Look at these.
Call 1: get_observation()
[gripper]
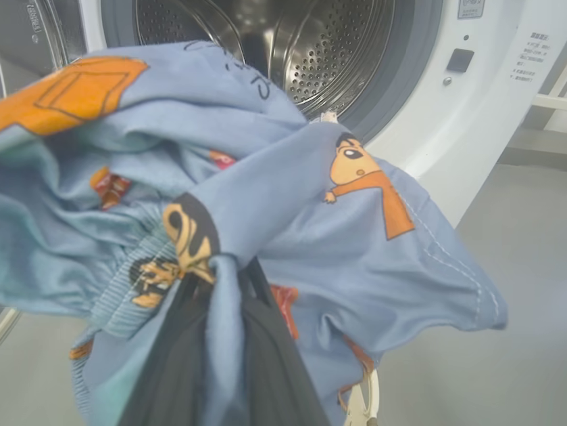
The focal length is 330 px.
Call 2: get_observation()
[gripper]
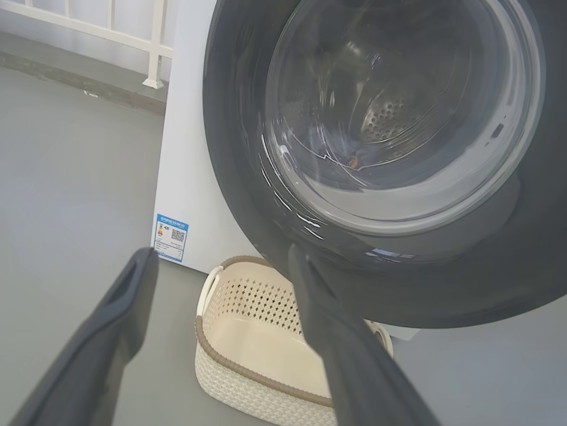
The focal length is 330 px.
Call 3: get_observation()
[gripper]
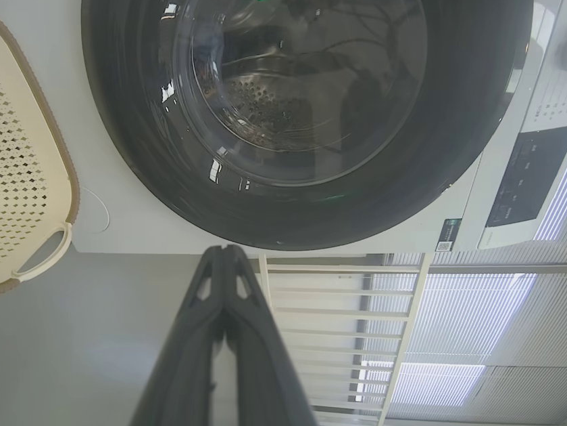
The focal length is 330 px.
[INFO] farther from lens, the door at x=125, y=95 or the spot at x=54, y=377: the spot at x=54, y=377
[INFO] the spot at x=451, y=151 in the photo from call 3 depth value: 16.0in
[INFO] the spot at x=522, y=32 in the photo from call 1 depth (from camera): 13.1in
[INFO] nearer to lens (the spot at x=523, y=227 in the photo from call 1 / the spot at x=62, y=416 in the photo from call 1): the spot at x=62, y=416 in the photo from call 1
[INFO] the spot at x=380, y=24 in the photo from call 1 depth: 14.8in
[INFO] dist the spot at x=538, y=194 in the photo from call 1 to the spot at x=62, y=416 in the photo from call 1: 54.1in
